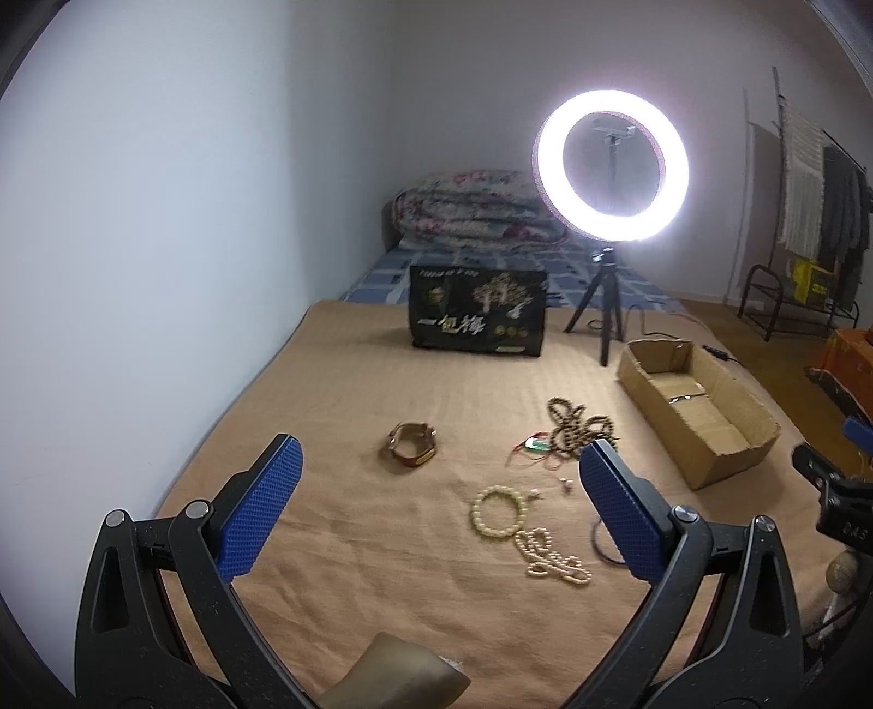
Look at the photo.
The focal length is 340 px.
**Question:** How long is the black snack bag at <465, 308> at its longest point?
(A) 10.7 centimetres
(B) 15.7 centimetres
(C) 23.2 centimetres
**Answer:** (C)

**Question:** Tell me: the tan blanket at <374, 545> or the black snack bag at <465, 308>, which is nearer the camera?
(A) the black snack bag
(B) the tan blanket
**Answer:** (B)

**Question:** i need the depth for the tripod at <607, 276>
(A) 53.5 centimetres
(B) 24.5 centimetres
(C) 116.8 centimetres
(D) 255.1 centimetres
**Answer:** (A)

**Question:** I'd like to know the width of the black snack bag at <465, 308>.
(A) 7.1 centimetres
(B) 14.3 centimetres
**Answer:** (B)

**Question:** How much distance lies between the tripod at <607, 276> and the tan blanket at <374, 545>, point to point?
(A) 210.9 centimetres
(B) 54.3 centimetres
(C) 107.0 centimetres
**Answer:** (B)

